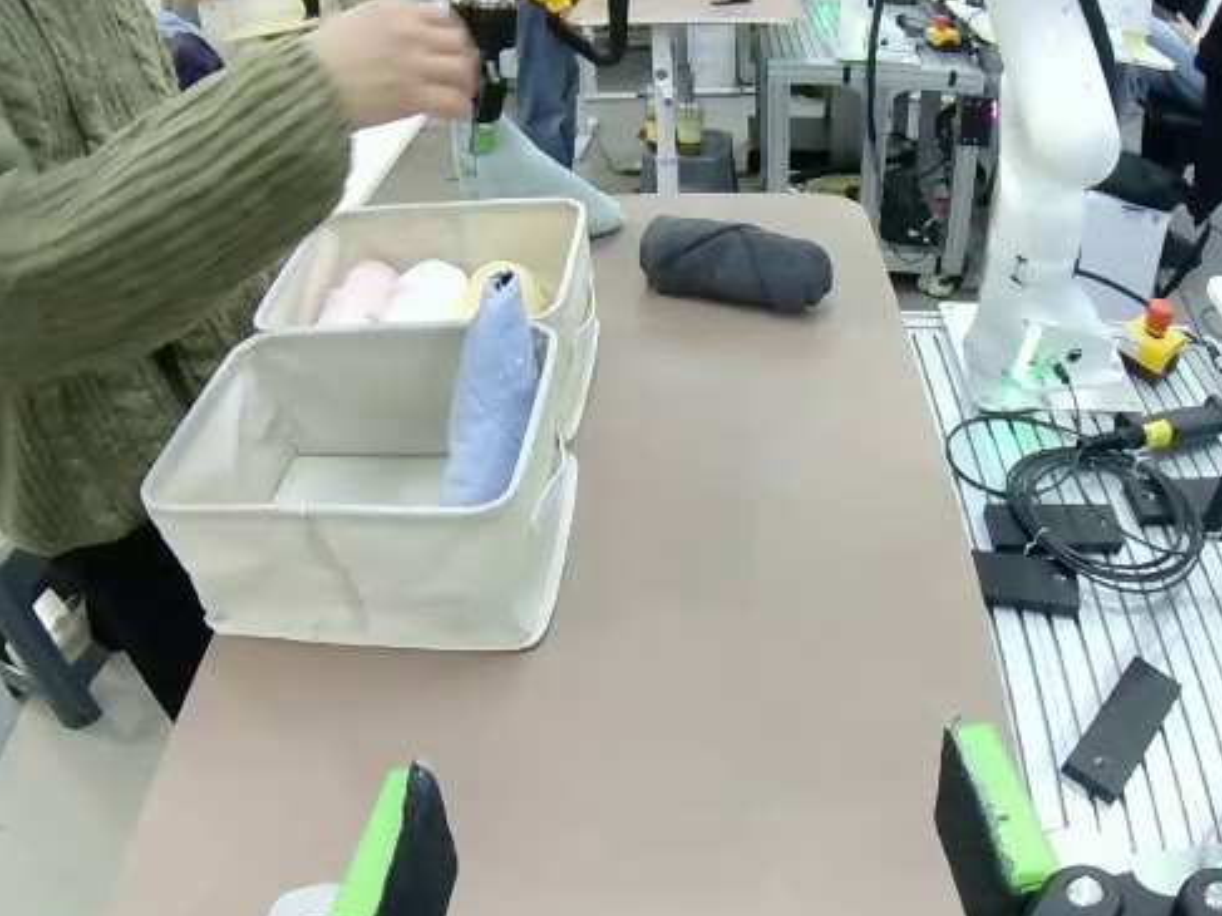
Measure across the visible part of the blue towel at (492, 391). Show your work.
Actual span ≈ 5.5 cm
Edges: (458, 385), (532, 399)
Span in pixels = √((532 − 458)² + (399 − 385)²) = 75 px
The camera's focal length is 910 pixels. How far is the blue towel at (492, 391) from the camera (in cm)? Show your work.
Depth = focal length × actual span / span in pixels = 910 × 5.5 / 75 = 66.7 cm
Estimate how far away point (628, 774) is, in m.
0.571
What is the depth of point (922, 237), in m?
2.745
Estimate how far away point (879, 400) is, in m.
0.825
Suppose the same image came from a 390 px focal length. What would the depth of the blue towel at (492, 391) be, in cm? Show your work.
Depth = focal length × actual span / span in pixels = 390 × 5.5 / 75 = 28.6 cm
